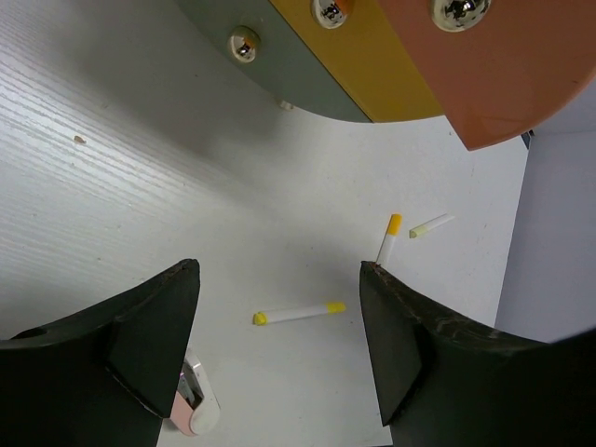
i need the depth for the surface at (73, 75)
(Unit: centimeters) 23
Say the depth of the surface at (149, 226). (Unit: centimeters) 27
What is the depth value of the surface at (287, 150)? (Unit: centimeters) 35
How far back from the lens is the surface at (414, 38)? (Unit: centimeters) 16
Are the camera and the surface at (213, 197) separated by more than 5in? Yep
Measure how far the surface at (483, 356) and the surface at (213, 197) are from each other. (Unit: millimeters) 271
